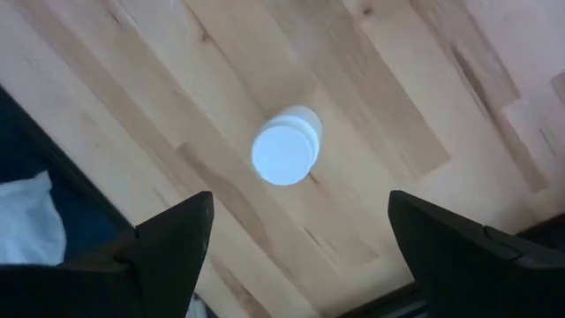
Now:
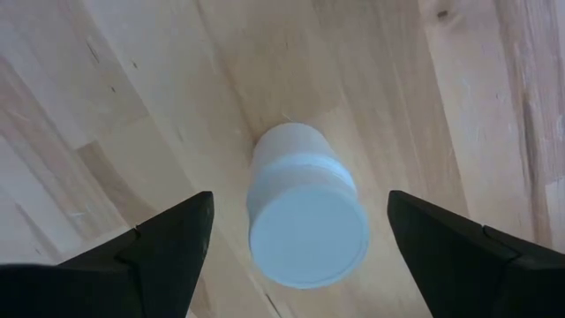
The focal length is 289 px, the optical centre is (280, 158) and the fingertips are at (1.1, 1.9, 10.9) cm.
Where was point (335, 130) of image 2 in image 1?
[322, 107]
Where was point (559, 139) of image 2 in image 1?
[497, 71]
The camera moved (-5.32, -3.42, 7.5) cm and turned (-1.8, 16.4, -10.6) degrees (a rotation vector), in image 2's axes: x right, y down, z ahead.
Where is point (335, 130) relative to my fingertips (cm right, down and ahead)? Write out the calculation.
Match in image 1: (322, 107)
Lens distortion: small
Without the rotation = (322, 107) rotated by (1.8, -16.4, 10.6) degrees = (249, 99)
Disparity in x = 249 - 335 = -86 px
Pixels from centre = 249 - 280 = -31 px
Depth = (focal length * move right - pixels from centre * move ahead) / disparity = (289 * (-5.32) - (-31) * 7.5) / (-86) = (-1537.48 - (-232.5)) / (-86) = -1304.98 / (-86) = 15.2 cm
Right of the camera = (x - centre x) * depth / focal length = (335 - 280) * 15.2 / 289 = 2.9 cm
Down from the camera = (y - centre y) * depth / focal length = (130 - 158) * 15.2 / 289 = -1.5 cm
Offset = (right, down, depth) - fingertips = (2.9, -1.5, 15.2) - (1.1, 1.9, 10.9) = (1.8, -3.4, 4.3) cm
Would closing now pinch that exact spot? no
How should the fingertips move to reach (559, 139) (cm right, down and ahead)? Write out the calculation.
Match in image 1: (497, 71)
Lens distortion: small
Without the rotation = (497, 71) rotated by (1.8, -16.4, 10.6) degrees = (400, 104)
Disparity in x = 400 - 559 = -159 px
Pixels from centre = 400 - 280 = 120 px
Depth = (focal length * move right - pixels from centre * move ahead) / disparity = (289 * (-5.32) - 120 * 7.5) / (-159) = (-1537.48 - 900) / (-159) = -2437.48 / (-159) = 15.3 cm
Right of the camera ≈ 15.0 cm
Down from the camera ≈ -1.0 cm
Offset = (right, down, depth) - fingertips = (15.0, -1.0, 15.3) - (1.1, 1.9, 10.9) = (13.9, -2.9, 4.4) cm
Would closing now pinch that exact spot? no
